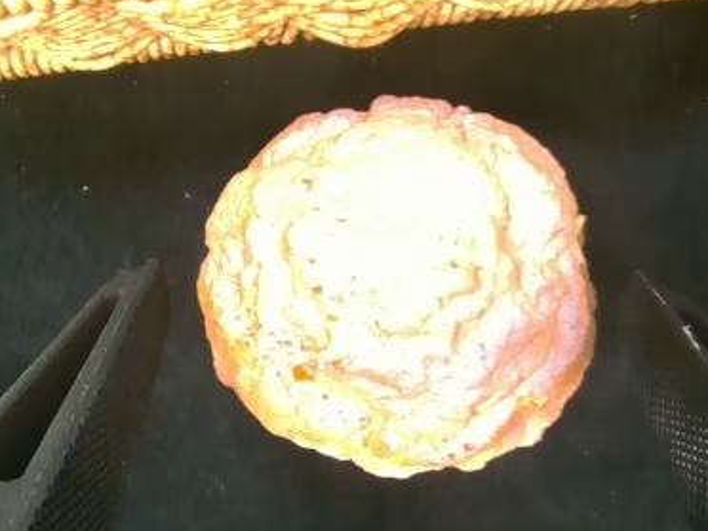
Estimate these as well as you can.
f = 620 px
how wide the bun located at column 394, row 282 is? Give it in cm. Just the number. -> 6.6
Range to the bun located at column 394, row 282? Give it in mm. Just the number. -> 92
